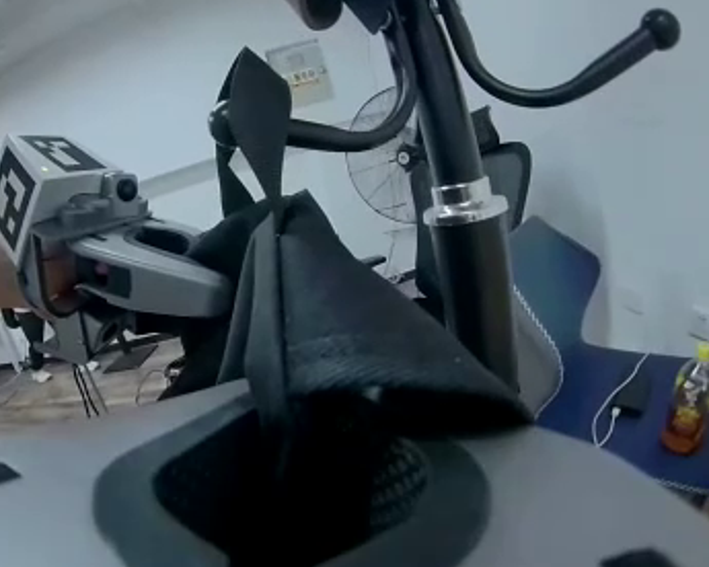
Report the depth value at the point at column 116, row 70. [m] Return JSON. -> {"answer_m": 1.75}
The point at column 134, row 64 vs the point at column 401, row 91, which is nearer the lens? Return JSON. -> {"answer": "point at column 401, row 91"}
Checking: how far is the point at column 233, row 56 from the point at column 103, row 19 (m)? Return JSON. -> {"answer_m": 1.32}
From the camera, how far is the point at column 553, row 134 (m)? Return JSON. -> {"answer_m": 1.06}
